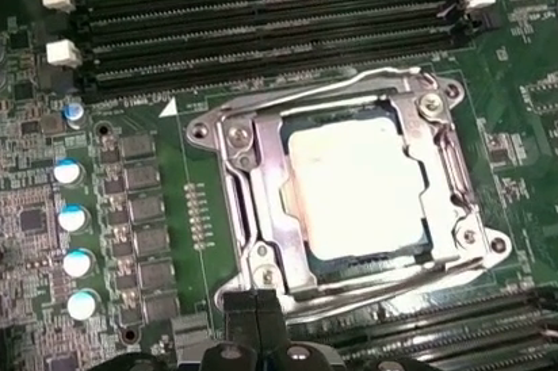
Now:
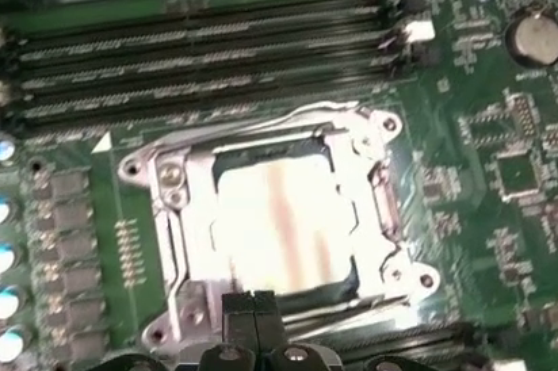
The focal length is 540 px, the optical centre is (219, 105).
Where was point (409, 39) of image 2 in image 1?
[471, 4]
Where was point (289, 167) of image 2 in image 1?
[356, 130]
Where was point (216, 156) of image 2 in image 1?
[282, 119]
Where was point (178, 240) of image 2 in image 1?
[248, 202]
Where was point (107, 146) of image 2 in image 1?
[174, 111]
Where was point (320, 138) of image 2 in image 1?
[385, 102]
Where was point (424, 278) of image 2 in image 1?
[496, 242]
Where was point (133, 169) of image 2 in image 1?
[199, 134]
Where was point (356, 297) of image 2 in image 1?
[431, 259]
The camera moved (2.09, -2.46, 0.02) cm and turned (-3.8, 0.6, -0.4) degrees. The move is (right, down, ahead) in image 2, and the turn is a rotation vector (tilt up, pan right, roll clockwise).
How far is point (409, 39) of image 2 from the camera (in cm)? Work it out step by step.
In image 1: (471, 4)
Lens distortion: small
With the camera's turn undone = (471, 4) rotated by (3.8, -0.6, 0.4) degrees = (469, -31)
Disparity in y = -31 - 39 = -70 px
Pixels from centre = -31 - 105 = -136 px
Depth = (focal length * move down - pixels from centre * move ahead) / disparity = (540 * (-2.46) - (-136) * 0.02) / (-70) = (-1328.4 - (-2.72)) / (-70) = -1325.68 / (-70) = 18.9 cm
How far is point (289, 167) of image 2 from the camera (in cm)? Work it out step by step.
In image 1: (356, 130)
Lens distortion: small
With the camera's turn undone = (356, 130) rotated by (3.8, -0.6, 0.4) degrees = (350, 95)
Disparity in y = 95 - 167 = -72 px
Pixels from centre = 95 - 105 = -10 px
Depth = (focal length * move down - pixels from centre * move ahead) / disparity = (540 * (-2.46) - (-10) * 0.02) / (-72) = (-1328.4 - (-0.2)) / (-72) = -1328.2 / (-72) = 18.4 cm
